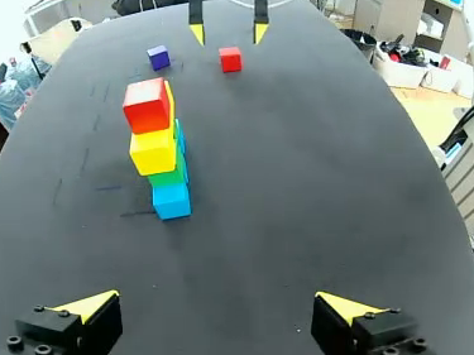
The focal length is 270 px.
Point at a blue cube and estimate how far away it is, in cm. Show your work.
Pixel: (171, 198)
Endpoints: (153, 203), (189, 199)
Size in the image = √((189 − 153)² + (203 − 199)²) = 36 px
Real size ≈ 3.4 cm
Distance = focal length × real size / size in the image = 270 × 3.4 / 36 = 25.5 cm
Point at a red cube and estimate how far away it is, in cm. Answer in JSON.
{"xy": [145, 105], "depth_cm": 18.1}
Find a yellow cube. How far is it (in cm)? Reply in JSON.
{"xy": [154, 152], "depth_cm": 19.7}
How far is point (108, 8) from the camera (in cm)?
233.0
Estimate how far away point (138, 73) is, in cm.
41.8
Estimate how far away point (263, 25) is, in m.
0.344
